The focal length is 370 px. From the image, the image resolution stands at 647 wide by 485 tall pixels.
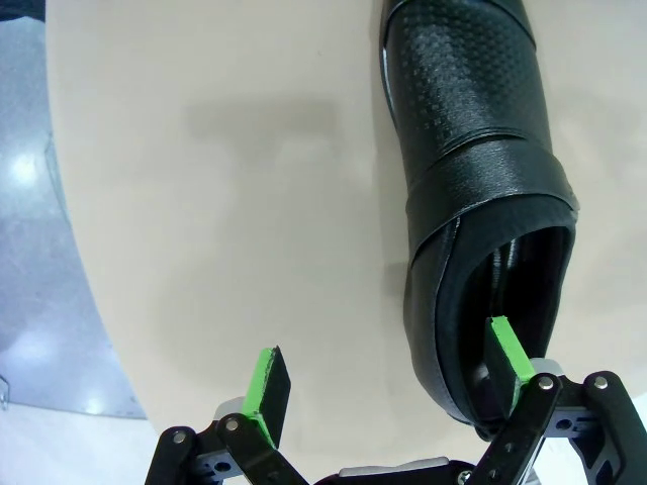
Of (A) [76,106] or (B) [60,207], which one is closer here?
(A) [76,106]

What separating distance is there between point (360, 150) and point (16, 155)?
1453 mm

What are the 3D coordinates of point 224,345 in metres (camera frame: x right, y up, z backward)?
(-0.067, -0.065, -0.234)

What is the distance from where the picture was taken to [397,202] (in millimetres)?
206

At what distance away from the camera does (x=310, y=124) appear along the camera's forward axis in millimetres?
187

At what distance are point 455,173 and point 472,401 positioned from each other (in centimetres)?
10.4

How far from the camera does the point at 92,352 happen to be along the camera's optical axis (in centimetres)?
132.4

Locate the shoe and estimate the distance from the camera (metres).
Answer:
(473, 171), 0.118 metres

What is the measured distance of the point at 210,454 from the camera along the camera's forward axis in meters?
0.087

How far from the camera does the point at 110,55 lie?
0.163 meters

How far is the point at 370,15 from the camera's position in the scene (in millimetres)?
167

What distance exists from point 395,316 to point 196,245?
13.3 centimetres

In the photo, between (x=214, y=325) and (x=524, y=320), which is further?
(x=214, y=325)

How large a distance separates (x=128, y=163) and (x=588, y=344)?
0.383 meters

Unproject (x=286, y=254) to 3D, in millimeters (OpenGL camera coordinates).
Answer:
(-22, -3, -213)

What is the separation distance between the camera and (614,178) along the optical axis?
8.15 inches

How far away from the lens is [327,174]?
0.648 ft

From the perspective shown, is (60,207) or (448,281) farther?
(60,207)
